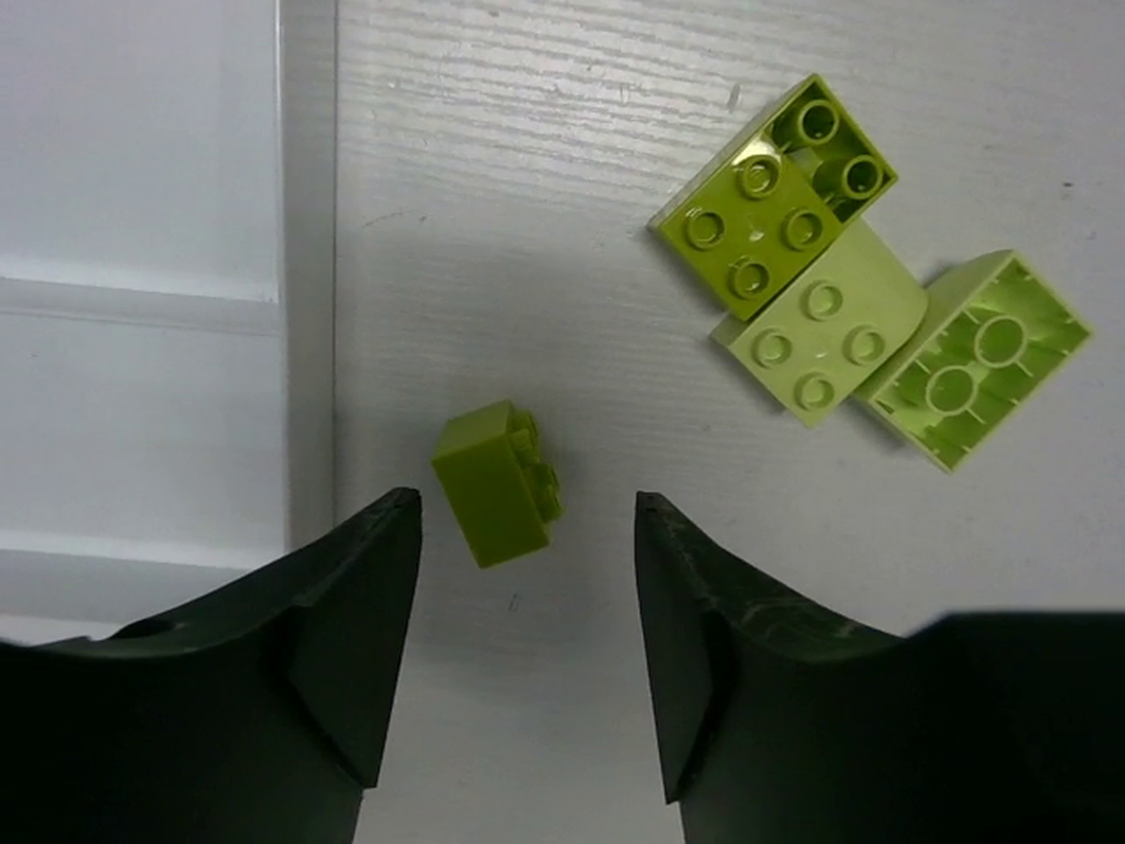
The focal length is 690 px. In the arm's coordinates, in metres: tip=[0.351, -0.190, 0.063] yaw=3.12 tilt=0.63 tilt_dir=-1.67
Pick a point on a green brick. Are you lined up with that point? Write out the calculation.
Green brick: pixel (498, 482)
Going straight down, the gripper lands at: (523, 480)
Error right in the picture ≈ -0.006 m
Error up in the picture ≈ -0.001 m
Picture right, in the arm's axes = (cos(yaw), sin(yaw)) = (cos(3.12), sin(3.12)) = (-1.000, 0.022)
Picture up, in the arm's axes = (-sin(yaw), cos(yaw)) = (-0.022, -1.000)
Move = error right · picture right + error up · picture up = -0.006 · (-1.000, 0.022) + (-0.001) · (-0.022, -1.000) = (0.006, 0.001) m
Goal = tip + move = (0.351, -0.190) + (0.006, 0.001) = (0.357, -0.189) m
Length of the move = √(0.006² + 0.001²) = 0.006 m
Lined up (within 0.02 m)? 0.006 < 0.02, so yes
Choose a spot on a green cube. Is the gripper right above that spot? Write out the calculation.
Green cube: pixel (994, 334)
Going straight down, the gripper lands at: (523, 480)
Error right in the picture ≈ 0.118 m
Error up in the picture ≈ 0.034 m
Picture right, in the arm's axes = (cos(yaw), sin(yaw)) = (cos(3.12), sin(3.12)) = (-1.000, 0.022)
Picture up, in the arm's axes = (-sin(yaw), cos(yaw)) = (-0.022, -1.000)
Move = error right · picture right + error up · picture up = 0.118 · (-1.000, 0.022) + 0.034 · (-0.022, -1.000) = (-0.119, -0.031) m
Goal = tip + move = (0.351, -0.190) + (-0.119, -0.031) = (0.232, -0.221) m
Length of the move = √((-0.119)² + (-0.031)²) = 0.123 m
Lined up (within 0.02 m)? 0.123 ≥ 0.02, so no
